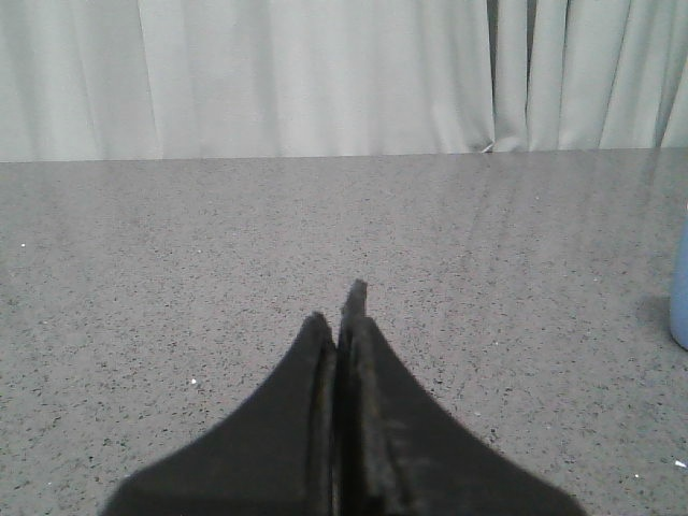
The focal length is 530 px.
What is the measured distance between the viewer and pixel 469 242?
568mm

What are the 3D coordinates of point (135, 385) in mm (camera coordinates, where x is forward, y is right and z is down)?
(369, -145, 105)

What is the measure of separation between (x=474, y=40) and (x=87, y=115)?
1.910 ft

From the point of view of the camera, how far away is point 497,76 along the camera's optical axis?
31.74 inches

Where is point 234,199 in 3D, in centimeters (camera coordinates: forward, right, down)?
(67.8, -14.2, -4.5)

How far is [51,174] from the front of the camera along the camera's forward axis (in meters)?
0.76

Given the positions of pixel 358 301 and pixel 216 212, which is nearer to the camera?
pixel 358 301

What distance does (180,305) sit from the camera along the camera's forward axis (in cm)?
45.9

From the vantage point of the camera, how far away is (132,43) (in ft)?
2.45

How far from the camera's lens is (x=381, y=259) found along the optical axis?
1.752 feet

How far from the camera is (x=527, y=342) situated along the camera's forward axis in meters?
0.41

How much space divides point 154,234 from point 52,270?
10.7 cm

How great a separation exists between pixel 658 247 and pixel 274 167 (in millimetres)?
508

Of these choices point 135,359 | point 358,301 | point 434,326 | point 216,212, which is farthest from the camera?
point 216,212

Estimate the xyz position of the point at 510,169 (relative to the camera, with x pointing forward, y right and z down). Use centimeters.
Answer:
(78.2, 24.4, -9.6)

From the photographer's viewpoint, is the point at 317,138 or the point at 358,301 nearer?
the point at 358,301

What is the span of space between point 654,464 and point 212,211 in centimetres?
50.5

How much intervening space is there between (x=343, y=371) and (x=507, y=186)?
2.164ft

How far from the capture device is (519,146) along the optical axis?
86.3cm

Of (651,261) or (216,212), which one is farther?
(216,212)

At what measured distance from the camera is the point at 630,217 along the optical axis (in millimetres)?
626

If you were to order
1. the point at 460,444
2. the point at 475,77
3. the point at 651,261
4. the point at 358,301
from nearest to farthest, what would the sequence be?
the point at 460,444 → the point at 358,301 → the point at 651,261 → the point at 475,77

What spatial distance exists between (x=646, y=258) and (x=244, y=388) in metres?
0.42
